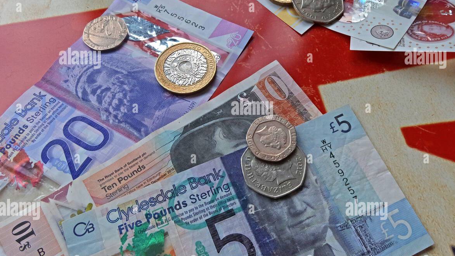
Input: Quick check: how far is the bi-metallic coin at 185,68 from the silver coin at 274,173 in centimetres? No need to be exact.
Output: 7 cm
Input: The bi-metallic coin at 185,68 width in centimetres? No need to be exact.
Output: 3 cm
